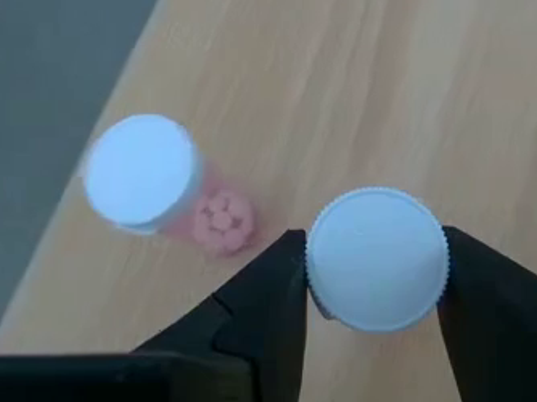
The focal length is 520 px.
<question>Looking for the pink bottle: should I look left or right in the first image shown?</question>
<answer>Left</answer>
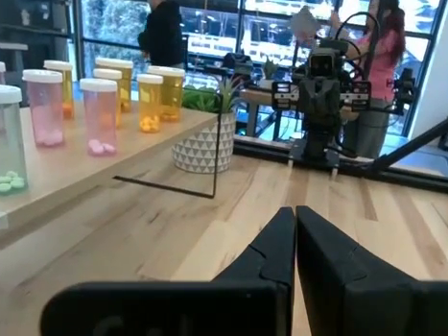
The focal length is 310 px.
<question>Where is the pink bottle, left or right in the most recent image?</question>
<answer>Left</answer>
